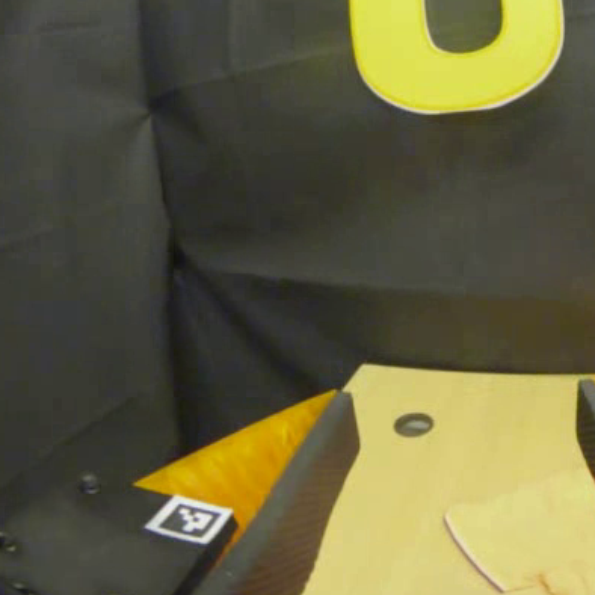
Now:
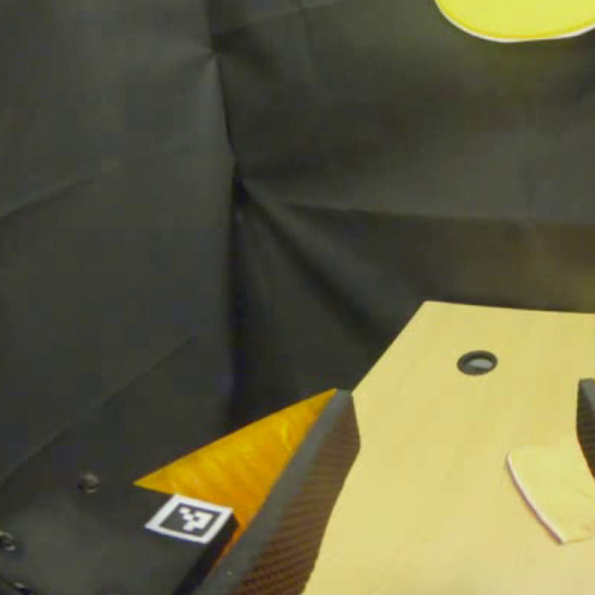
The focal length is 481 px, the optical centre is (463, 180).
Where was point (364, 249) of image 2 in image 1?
[298, 316]
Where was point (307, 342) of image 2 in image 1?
[249, 398]
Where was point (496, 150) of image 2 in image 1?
[425, 218]
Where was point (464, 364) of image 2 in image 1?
[401, 426]
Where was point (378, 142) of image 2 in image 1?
[308, 210]
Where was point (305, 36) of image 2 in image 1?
[237, 100]
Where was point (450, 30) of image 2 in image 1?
[376, 100]
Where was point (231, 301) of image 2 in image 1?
[169, 365]
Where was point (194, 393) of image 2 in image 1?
[139, 455]
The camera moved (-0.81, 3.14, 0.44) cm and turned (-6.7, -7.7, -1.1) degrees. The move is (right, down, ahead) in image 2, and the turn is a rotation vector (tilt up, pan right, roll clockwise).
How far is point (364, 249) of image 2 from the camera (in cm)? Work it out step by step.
Same point in image 1: (298, 316)
Lens distortion: too large to triangulate
Estimated depth ≈ 83.2 cm
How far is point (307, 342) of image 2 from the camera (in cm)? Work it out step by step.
Same point in image 1: (249, 398)
Lens distortion: too large to triangulate
Estimated depth ≈ 92.9 cm
